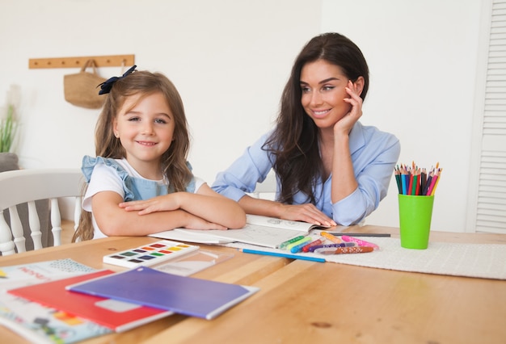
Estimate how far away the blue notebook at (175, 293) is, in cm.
60.5
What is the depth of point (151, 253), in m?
0.822
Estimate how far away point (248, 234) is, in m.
1.070
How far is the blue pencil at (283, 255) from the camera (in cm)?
89.1
